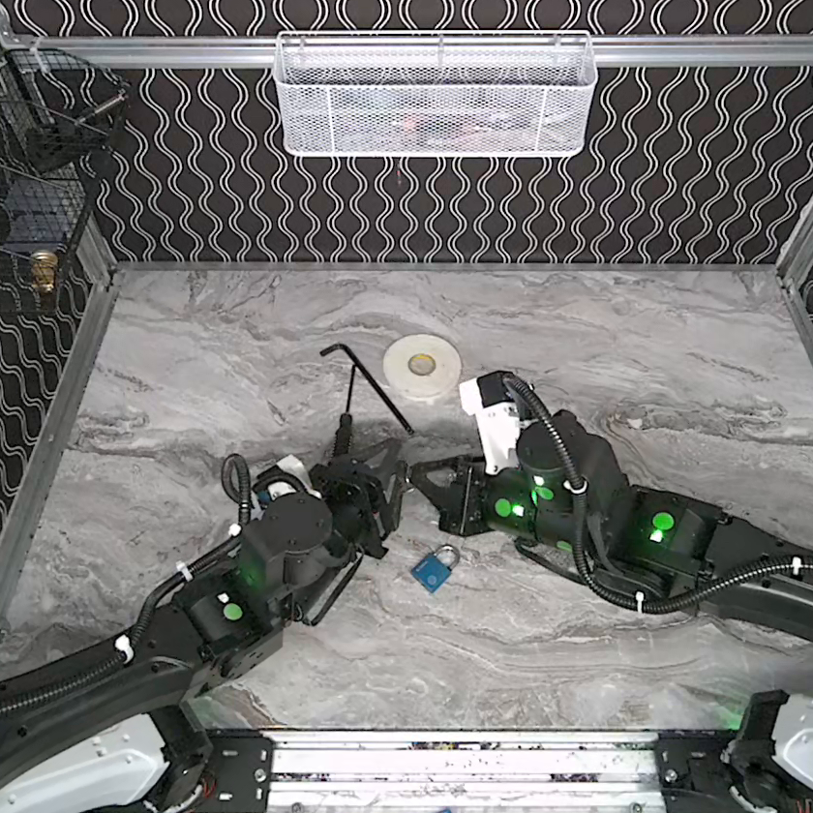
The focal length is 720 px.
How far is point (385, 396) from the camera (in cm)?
105.8
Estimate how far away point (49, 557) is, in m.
0.91
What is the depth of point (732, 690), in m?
0.82
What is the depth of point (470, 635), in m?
0.85
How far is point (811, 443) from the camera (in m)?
1.01
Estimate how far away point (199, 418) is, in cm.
103.7
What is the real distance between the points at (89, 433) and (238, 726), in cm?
45.7
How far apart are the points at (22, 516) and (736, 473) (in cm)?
97.8
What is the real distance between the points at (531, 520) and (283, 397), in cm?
54.5
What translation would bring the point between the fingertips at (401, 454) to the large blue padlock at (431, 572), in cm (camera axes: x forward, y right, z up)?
12.0, 3.6, -16.4
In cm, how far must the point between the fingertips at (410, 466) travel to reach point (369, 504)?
6.4
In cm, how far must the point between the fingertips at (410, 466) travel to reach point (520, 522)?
14.5
